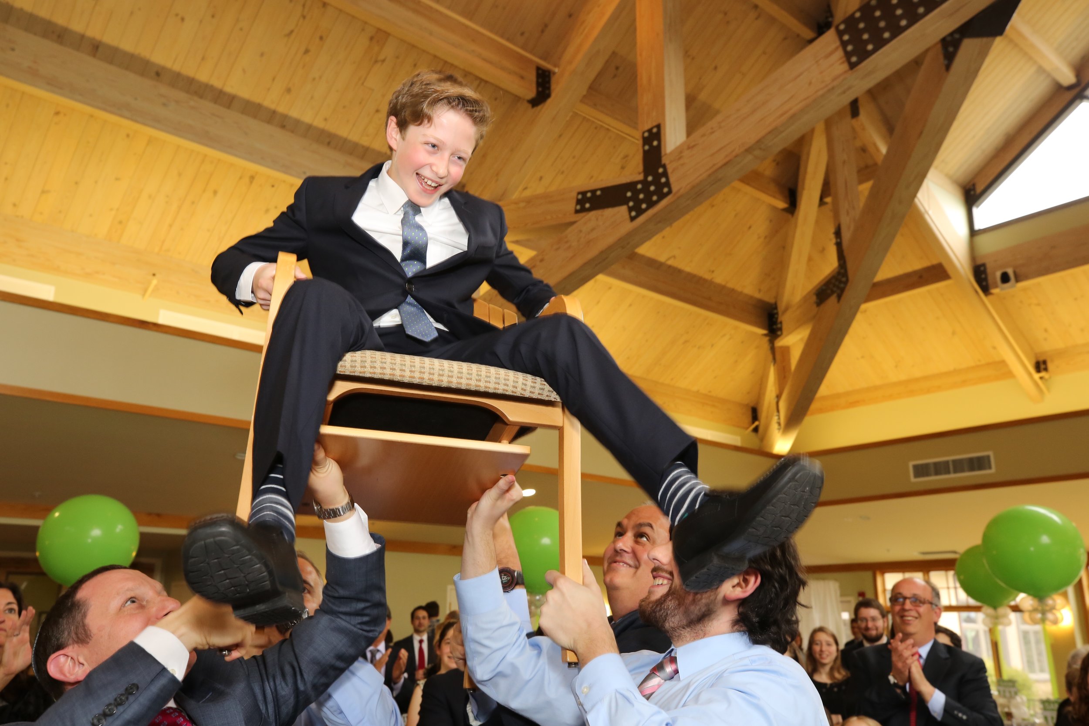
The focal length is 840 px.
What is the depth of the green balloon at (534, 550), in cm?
339.8
